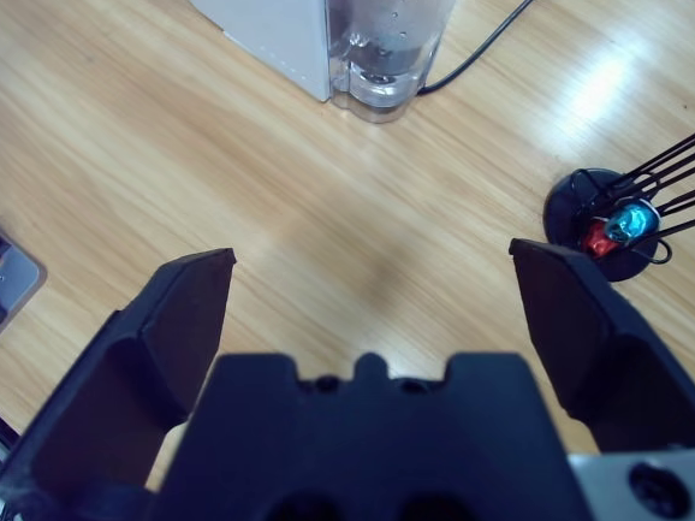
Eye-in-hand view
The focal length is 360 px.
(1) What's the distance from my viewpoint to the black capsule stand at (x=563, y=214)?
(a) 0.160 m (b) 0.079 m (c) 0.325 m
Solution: c
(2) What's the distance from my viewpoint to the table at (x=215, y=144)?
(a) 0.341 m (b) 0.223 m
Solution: a
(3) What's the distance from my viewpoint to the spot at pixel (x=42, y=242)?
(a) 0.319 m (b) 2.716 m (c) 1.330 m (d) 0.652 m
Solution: a
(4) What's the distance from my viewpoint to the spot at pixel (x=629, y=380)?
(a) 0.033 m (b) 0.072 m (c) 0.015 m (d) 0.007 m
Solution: b
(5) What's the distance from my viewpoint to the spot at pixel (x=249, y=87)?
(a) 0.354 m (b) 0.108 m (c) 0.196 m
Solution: a
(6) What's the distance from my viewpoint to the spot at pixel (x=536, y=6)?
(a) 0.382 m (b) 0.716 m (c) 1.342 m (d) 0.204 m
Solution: a
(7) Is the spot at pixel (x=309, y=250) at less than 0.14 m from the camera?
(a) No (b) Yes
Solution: a
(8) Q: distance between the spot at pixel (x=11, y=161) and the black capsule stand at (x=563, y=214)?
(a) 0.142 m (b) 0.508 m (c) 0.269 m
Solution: b
